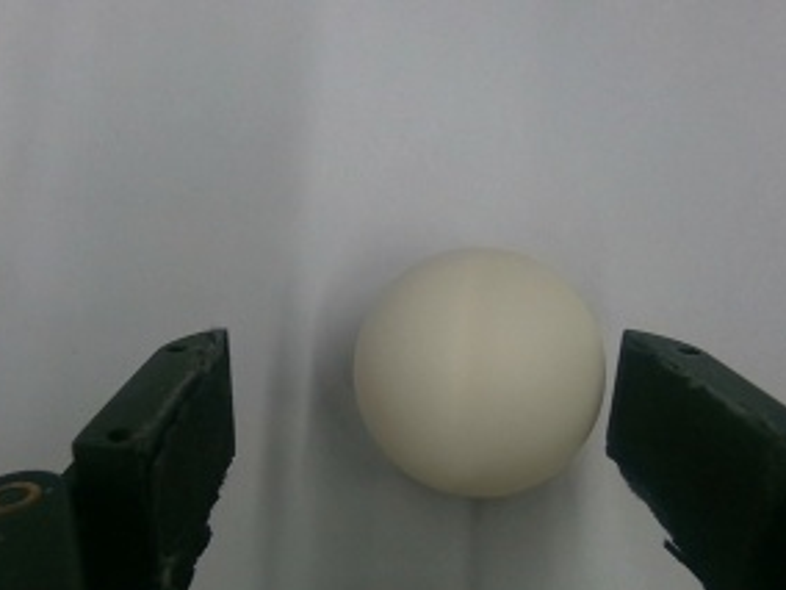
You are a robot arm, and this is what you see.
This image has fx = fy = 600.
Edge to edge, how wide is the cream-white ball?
Roughly 39 millimetres.
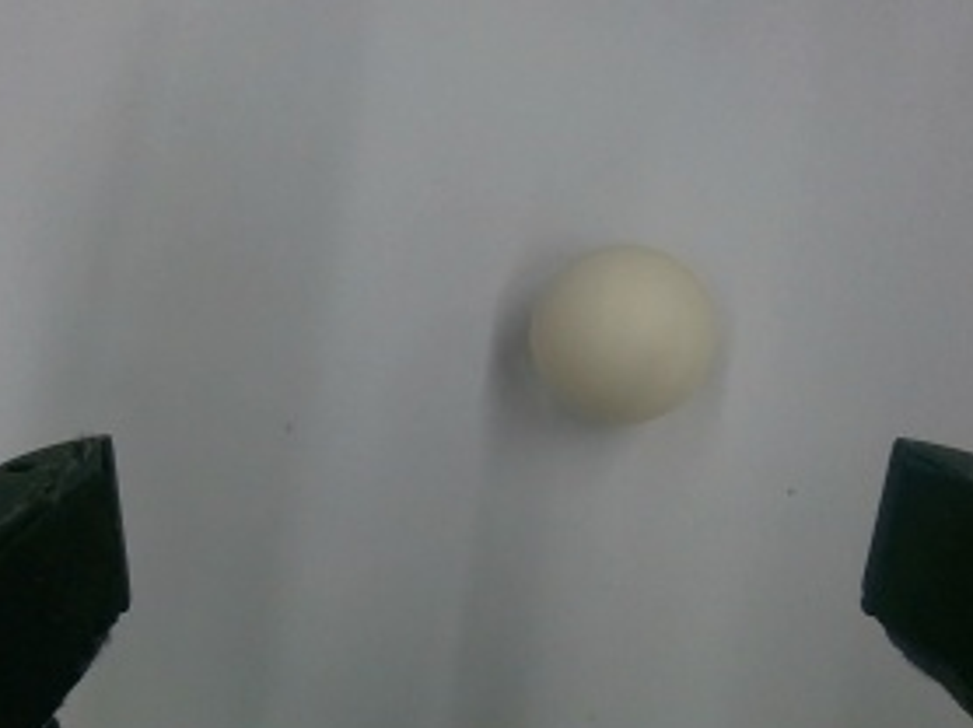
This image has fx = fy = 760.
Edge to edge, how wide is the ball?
Roughly 38 millimetres.
